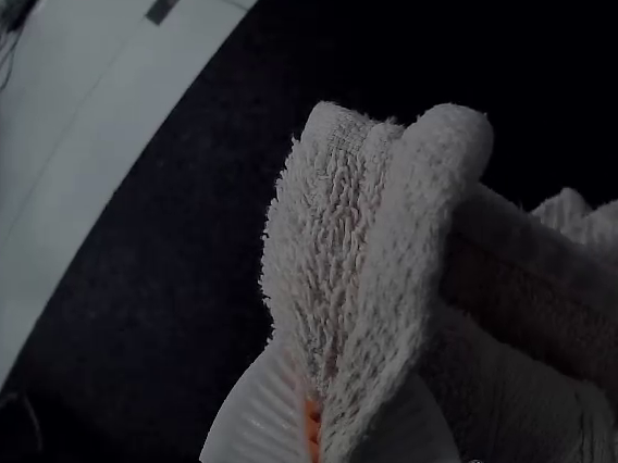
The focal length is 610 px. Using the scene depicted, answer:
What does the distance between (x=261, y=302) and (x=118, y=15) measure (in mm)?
449

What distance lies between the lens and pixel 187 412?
282mm

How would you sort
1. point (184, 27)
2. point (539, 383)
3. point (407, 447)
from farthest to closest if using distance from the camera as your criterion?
1. point (184, 27)
2. point (539, 383)
3. point (407, 447)

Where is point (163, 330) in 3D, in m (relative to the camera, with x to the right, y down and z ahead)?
(-0.079, 0.054, 0.314)

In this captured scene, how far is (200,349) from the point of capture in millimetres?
290

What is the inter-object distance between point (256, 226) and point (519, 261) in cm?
17.0

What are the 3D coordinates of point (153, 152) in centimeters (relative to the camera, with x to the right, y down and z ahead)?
(-10.2, -5.2, 38.3)

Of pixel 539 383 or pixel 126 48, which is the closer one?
pixel 539 383

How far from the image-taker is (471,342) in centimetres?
14.5

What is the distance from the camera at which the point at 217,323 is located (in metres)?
0.289

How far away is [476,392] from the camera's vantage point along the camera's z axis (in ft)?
0.461

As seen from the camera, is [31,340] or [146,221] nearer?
[146,221]

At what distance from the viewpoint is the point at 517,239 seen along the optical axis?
0.472 ft

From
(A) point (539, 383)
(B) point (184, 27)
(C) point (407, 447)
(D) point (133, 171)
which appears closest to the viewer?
(C) point (407, 447)

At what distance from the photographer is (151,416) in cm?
29.8

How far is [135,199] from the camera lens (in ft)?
1.241

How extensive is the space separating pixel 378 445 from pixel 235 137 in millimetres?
251

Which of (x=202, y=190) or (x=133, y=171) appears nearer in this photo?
(x=202, y=190)

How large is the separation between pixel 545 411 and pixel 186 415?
0.643ft

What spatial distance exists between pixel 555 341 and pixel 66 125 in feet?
1.767

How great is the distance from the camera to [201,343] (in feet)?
0.956

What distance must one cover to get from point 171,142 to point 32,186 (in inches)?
11.15

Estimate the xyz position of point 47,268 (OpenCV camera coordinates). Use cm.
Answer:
(-22.9, 3.2, 47.9)
